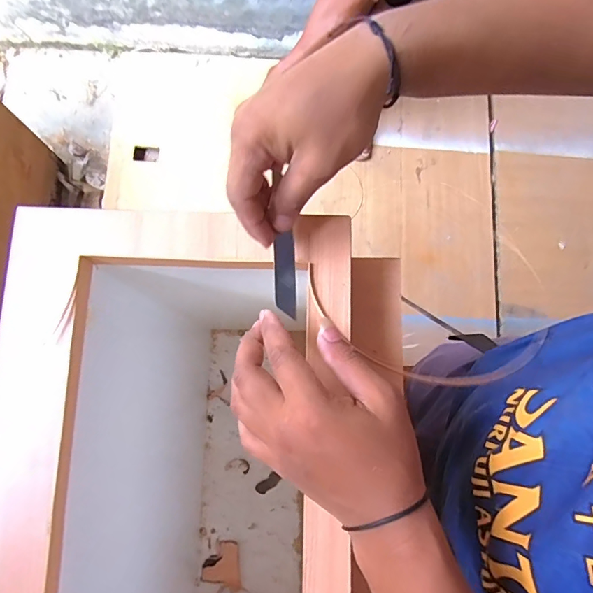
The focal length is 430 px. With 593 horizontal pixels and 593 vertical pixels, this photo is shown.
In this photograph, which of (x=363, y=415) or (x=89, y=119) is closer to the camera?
(x=363, y=415)

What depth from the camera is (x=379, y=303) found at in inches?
14.19

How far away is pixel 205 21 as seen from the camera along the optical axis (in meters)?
1.57

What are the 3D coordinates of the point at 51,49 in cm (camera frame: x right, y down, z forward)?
(-101.9, -102.5, 177.9)

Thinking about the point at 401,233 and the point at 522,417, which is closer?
the point at 522,417

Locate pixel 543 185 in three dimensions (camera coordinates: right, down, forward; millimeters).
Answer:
(933, -418, 1616)

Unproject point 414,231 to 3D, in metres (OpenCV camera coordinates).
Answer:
(0.449, -0.246, 1.631)

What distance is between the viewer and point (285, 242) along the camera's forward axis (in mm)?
293

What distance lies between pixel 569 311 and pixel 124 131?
1.81 m

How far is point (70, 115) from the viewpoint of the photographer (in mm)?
1746

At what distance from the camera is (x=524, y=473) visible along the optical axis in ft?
0.94

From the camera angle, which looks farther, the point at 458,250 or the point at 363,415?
the point at 458,250

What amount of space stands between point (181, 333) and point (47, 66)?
1.64 meters

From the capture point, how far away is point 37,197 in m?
1.50

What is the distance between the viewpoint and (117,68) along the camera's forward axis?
5.628ft

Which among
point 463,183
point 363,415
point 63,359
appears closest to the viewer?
point 363,415

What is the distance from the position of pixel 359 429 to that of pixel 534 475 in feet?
0.45

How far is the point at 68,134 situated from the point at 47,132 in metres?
0.09

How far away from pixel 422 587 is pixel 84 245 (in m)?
0.30

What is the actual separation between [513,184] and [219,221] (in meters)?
1.62

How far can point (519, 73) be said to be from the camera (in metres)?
0.26

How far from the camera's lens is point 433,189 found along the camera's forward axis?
5.327 ft

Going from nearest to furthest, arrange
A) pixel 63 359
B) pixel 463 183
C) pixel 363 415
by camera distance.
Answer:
pixel 363 415 → pixel 63 359 → pixel 463 183
